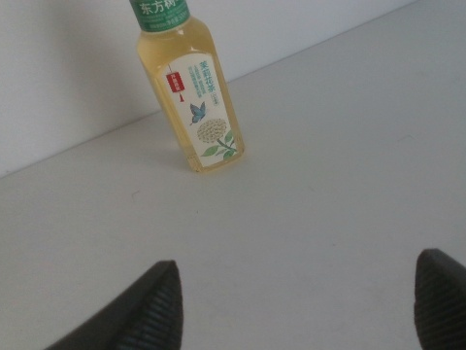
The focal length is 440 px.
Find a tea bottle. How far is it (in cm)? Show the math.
Location: (194, 92)
Edges: (153, 90), (221, 69)
Size in pixels = √((221 - 153)² + (90 - 69)²) = 71 px
Physical size ≈ 6.1 cm
Distance from the camera = focal length · physical size / size in pixels = 440 · 6.1 / 71 = 37.8 cm
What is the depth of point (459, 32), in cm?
56.6
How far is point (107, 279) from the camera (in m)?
0.373
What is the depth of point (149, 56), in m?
0.359
